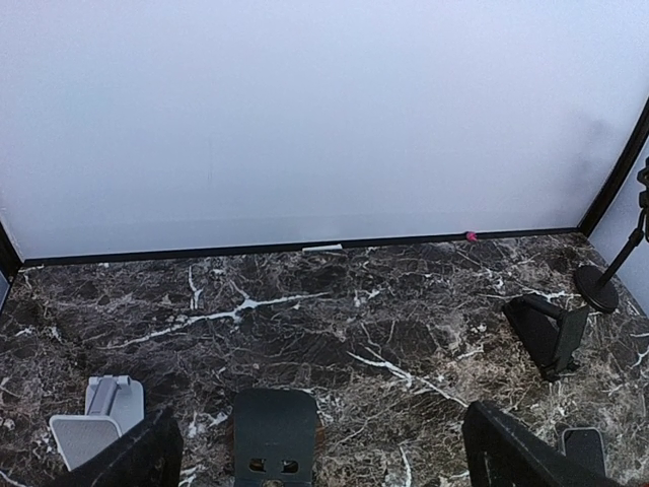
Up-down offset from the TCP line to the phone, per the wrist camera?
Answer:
25.3 centimetres down
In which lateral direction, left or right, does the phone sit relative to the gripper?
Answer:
right
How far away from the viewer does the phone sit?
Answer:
29.0 centimetres
